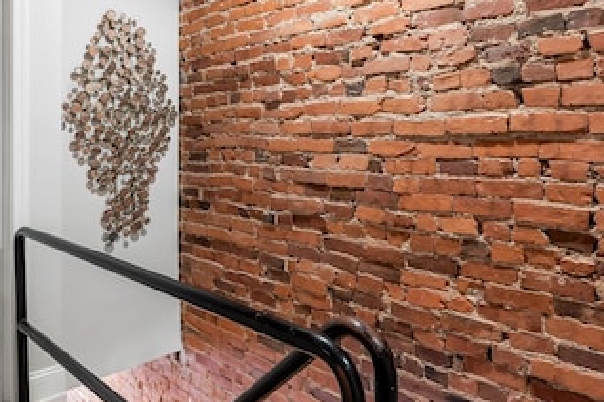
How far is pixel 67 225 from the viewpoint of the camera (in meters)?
2.78

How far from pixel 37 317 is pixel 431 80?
202cm

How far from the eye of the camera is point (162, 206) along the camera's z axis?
10.6 ft

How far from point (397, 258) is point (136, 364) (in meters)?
1.76

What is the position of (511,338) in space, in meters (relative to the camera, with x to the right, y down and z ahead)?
(0.71, 0.46, 1.95)

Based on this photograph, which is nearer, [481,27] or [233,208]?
[481,27]

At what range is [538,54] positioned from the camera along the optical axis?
6.01ft

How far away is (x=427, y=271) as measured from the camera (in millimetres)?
2177

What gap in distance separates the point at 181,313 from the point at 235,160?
3.51ft

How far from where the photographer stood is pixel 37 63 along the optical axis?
2.48m

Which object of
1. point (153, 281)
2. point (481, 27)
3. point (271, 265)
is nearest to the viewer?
point (153, 281)

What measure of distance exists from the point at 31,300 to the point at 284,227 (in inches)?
48.3

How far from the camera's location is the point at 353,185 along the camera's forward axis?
241 centimetres

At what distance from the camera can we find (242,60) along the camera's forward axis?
288 cm

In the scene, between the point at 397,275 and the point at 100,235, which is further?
the point at 100,235

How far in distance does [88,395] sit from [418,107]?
288cm

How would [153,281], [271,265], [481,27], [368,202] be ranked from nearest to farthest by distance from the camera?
[153,281]
[481,27]
[368,202]
[271,265]

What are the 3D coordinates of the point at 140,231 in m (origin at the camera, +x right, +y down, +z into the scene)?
(-0.92, 0.17, 3.12)

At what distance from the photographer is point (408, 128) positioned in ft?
7.22

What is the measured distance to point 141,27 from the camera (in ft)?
10.0

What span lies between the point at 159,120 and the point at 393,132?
150 centimetres

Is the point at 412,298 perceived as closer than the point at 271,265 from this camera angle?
Yes

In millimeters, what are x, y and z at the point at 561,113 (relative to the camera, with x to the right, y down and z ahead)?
(806, -276, 1791)
